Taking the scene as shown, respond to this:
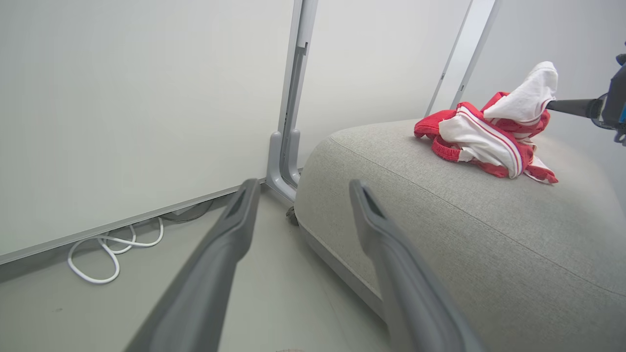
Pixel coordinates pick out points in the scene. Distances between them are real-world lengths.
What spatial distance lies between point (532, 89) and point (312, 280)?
56.6 centimetres

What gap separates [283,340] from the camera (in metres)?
0.450

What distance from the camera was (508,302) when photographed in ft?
0.921

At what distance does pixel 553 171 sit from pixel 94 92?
88.7 centimetres

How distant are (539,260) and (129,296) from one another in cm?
68.6

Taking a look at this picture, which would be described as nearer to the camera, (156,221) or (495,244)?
(495,244)

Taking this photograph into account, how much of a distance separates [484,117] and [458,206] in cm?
16.7

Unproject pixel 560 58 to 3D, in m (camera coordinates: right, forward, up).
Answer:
(1.113, 1.010, 0.496)

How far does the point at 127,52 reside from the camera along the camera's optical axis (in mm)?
409

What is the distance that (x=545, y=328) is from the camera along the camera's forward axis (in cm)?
25.7

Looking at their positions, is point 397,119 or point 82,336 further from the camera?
point 397,119

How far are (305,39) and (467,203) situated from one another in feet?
1.879

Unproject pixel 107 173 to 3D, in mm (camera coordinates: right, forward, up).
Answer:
(-418, 472, -10)

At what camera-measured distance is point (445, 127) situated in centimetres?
41.2

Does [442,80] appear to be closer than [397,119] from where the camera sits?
No

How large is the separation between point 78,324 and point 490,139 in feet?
2.573

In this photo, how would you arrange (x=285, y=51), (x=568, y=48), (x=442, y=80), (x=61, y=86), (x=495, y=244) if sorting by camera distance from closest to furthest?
(x=495, y=244)
(x=61, y=86)
(x=285, y=51)
(x=568, y=48)
(x=442, y=80)

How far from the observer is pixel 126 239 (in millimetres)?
575

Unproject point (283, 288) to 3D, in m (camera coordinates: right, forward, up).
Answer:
(-0.068, 0.545, -0.274)

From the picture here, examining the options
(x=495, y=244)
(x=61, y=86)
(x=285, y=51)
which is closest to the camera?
(x=495, y=244)

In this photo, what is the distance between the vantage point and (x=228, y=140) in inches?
25.07

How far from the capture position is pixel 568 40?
0.975m

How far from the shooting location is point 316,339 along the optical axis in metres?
0.461
